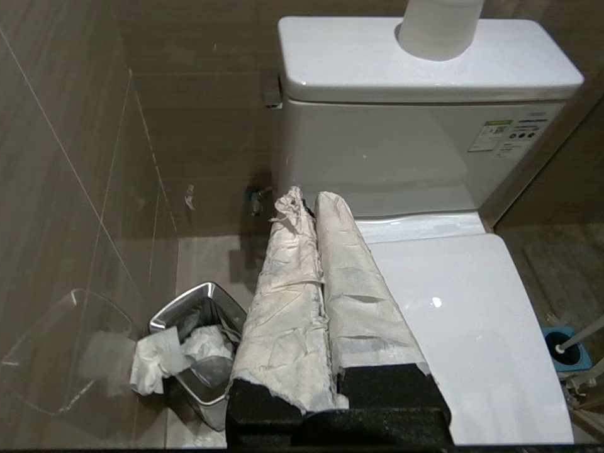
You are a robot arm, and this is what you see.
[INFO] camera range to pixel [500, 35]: 0.640 metres
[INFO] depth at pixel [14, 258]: 0.331 metres
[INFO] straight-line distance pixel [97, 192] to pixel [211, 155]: 0.441 metres
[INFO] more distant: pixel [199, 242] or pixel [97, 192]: pixel [199, 242]
